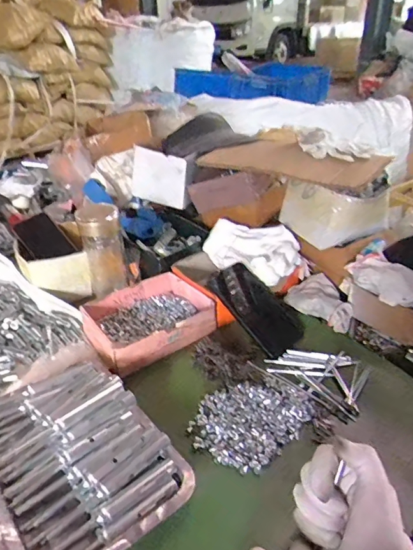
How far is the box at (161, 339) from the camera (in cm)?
65.8
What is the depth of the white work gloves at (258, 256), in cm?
72.4
